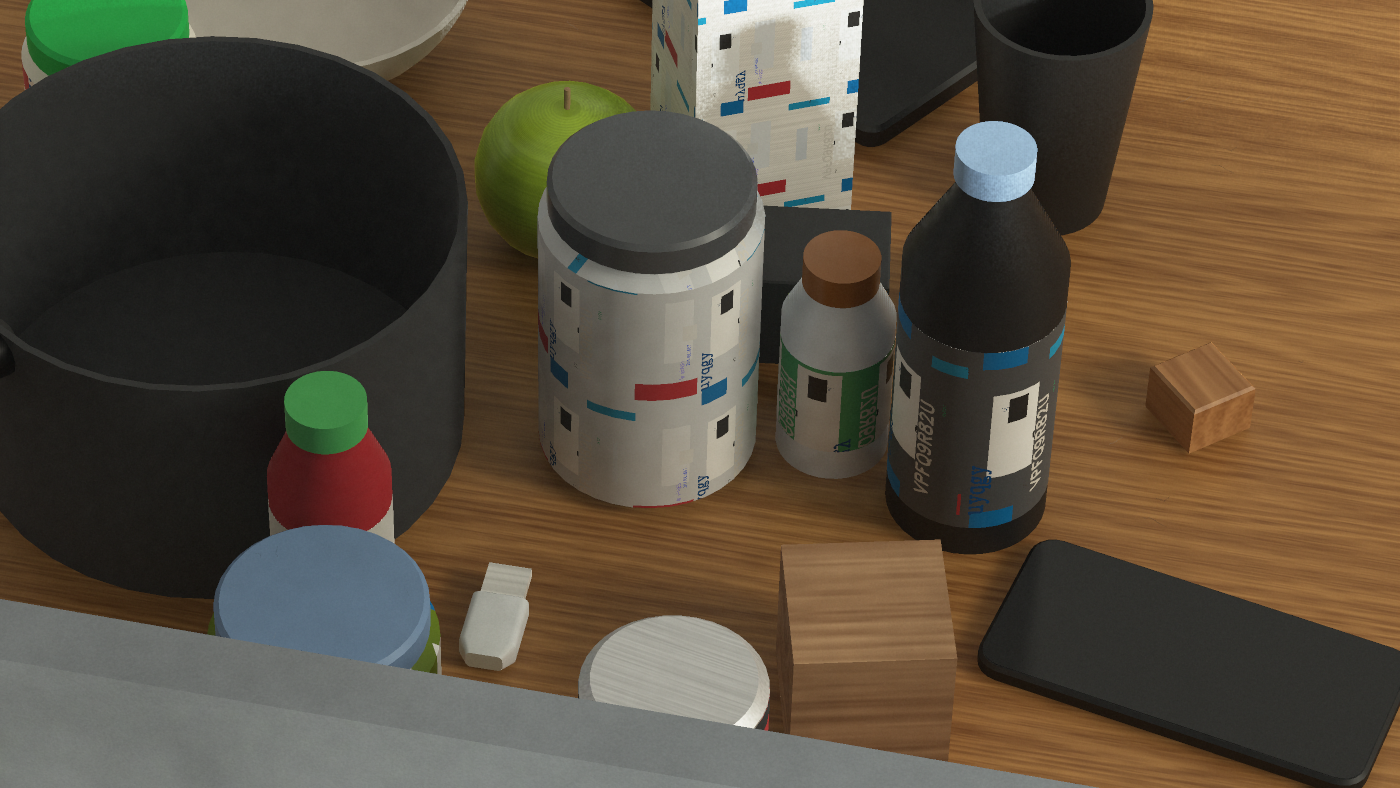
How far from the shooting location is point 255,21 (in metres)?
2.020

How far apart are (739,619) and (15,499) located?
283 mm

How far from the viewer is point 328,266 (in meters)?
1.911

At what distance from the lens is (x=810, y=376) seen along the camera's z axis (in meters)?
1.801

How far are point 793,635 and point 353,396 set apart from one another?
182mm

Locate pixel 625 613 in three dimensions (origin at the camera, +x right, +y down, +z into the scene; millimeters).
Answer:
(-29, 84, 1783)

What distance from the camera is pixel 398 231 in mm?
1869

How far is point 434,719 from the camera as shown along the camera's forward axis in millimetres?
1175

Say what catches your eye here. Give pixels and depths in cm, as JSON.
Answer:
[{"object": "block", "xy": [1200, 397], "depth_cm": 183.9}, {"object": "jar", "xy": [649, 309], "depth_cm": 173.9}]

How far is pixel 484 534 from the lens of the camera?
1.811 meters

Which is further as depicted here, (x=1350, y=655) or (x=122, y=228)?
(x=122, y=228)

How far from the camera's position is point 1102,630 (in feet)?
5.810

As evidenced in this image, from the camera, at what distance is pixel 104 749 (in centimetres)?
120.3

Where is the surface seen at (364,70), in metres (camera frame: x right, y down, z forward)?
(-0.132, -0.127, 1.830)

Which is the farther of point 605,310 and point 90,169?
point 90,169

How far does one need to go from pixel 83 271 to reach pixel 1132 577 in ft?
1.465

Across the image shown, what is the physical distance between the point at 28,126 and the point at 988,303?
391mm

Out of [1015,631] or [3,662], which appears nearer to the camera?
[3,662]
